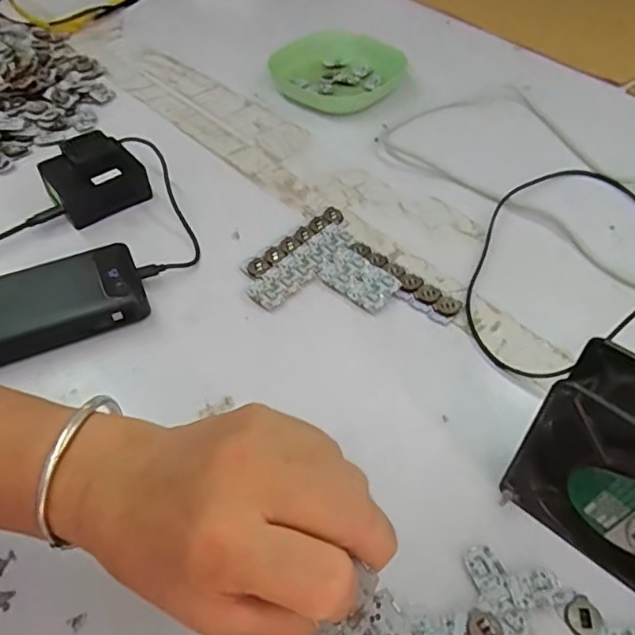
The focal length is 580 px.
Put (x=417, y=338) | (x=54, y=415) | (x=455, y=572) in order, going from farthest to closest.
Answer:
(x=417, y=338), (x=455, y=572), (x=54, y=415)

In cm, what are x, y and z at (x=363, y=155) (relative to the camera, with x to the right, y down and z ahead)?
(4.7, -16.4, 58.6)

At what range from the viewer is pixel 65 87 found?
25.81 inches

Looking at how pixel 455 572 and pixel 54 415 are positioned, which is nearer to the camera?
pixel 54 415

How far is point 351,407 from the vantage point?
0.405 metres

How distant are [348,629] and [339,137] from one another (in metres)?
0.506

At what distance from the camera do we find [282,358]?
1.392 feet

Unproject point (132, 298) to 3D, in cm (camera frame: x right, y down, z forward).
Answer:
(-13.7, -1.4, 43.0)

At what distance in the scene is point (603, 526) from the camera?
304 millimetres

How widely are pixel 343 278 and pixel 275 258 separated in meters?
0.061

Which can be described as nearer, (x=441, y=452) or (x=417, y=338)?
(x=441, y=452)

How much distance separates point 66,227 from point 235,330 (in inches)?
7.87

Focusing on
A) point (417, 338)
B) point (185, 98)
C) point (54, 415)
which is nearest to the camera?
point (54, 415)

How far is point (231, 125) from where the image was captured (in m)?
0.629

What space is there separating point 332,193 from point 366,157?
0.215 feet

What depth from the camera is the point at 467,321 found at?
17.53 inches

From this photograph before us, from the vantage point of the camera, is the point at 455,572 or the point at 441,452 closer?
the point at 455,572

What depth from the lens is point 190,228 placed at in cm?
51.7

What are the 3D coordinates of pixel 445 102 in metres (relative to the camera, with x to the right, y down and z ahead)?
(0.142, -0.239, 0.645)

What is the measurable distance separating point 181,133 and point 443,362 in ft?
1.259

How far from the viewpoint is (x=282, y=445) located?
8.39 inches

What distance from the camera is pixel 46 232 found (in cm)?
50.9

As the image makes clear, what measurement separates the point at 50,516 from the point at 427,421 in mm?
245
